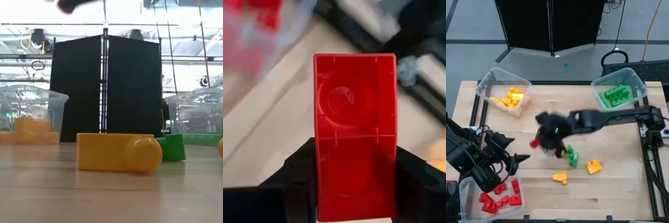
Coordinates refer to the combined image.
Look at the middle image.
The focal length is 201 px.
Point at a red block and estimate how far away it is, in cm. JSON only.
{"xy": [355, 134], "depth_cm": 7.5}
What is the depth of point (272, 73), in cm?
35.4
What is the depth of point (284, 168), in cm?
7.1
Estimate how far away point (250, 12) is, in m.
0.353
